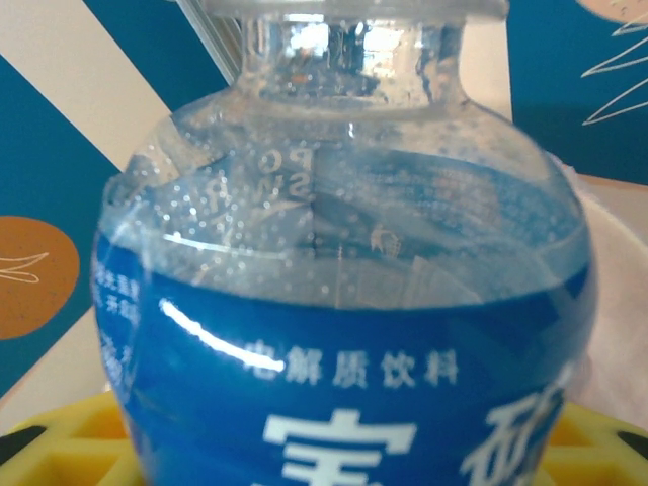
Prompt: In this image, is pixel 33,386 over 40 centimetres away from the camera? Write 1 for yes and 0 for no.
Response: 1

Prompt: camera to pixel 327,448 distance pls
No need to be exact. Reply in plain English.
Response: Maybe 3 centimetres.

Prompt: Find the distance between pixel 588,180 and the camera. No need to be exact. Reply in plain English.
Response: It's roughly 38 centimetres from the lens.

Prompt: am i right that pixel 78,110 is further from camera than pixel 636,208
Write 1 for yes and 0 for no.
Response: 1

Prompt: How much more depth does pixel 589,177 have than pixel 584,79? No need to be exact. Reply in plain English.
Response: Roughly 7 centimetres farther from the camera.

